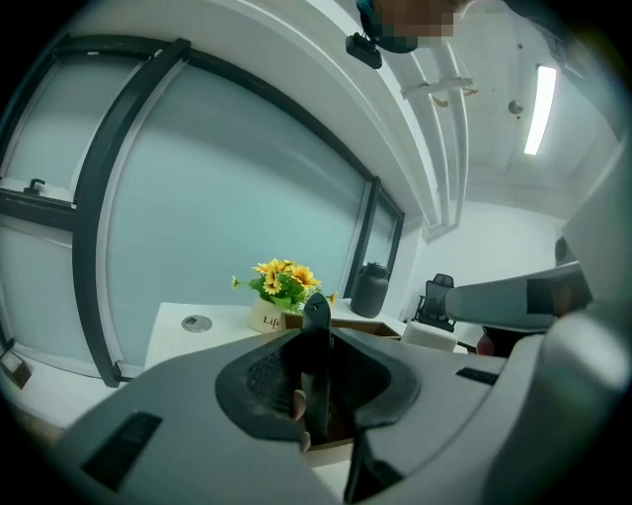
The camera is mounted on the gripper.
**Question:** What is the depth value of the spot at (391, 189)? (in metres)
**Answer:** around 1.364 metres

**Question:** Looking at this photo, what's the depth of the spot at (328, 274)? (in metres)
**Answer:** around 1.170 metres

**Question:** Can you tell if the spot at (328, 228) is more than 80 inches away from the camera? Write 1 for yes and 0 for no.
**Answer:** 0

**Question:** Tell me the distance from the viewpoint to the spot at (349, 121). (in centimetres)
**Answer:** around 71.0 centimetres

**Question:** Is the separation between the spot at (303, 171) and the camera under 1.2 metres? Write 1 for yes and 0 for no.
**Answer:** 1

